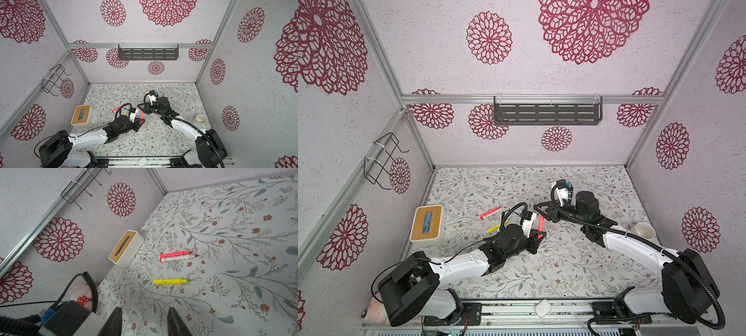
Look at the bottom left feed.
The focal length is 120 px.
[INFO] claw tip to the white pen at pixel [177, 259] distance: 0.30 m
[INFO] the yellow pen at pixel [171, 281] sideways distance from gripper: Right 0.08 m
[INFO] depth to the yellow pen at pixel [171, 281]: 0.35 m
